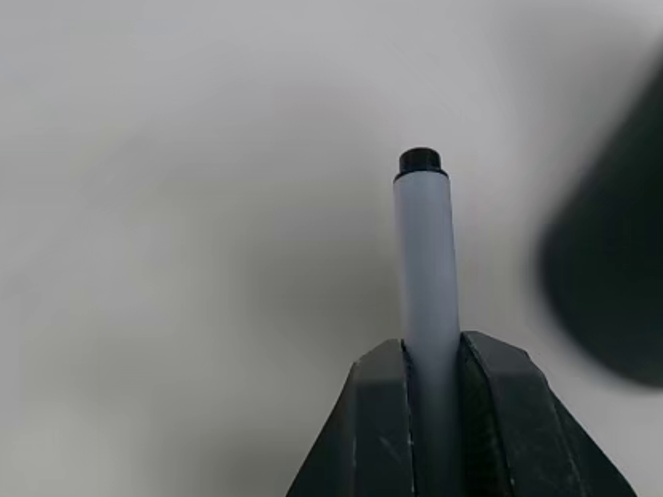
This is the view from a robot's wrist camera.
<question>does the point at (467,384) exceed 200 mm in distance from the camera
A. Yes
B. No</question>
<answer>B</answer>
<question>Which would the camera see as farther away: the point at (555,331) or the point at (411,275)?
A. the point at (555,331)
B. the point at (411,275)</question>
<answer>A</answer>
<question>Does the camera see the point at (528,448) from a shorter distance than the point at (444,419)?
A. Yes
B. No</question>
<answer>A</answer>
